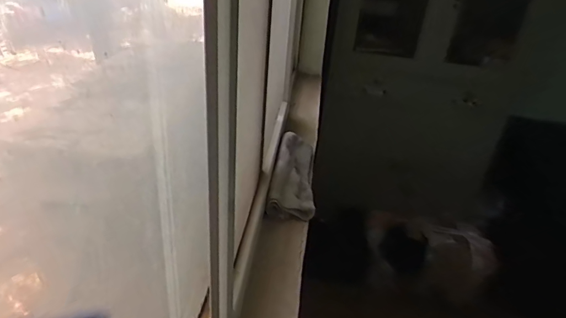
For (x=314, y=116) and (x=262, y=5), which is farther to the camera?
(x=314, y=116)

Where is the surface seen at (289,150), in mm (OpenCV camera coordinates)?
(17, -21, 1094)

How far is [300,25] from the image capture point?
1.833m

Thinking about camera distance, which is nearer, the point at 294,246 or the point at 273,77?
the point at 294,246

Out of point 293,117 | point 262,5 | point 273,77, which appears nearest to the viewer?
point 262,5

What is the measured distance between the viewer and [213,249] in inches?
17.72

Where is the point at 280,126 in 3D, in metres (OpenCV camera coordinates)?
(-0.007, -0.098, 1.230)

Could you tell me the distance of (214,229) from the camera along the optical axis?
0.436 metres

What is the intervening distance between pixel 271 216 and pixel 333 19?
1.499m

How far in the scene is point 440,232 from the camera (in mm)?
2301

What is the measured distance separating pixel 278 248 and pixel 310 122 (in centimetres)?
69.0

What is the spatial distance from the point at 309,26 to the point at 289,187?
1.081 m

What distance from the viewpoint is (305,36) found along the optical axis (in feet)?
6.087

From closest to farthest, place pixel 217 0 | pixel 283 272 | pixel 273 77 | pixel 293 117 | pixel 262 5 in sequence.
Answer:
pixel 217 0, pixel 262 5, pixel 283 272, pixel 273 77, pixel 293 117

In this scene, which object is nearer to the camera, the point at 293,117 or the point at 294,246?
the point at 294,246

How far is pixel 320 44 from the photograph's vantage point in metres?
1.850

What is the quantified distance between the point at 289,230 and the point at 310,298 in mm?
1505

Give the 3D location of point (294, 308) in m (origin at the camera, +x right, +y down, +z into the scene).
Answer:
(0.021, 0.263, 0.722)

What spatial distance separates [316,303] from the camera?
225.3 cm

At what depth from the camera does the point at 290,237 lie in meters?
0.868

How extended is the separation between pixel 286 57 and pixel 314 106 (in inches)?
12.24

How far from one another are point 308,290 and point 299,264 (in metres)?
1.547

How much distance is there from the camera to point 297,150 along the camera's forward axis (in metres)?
1.128
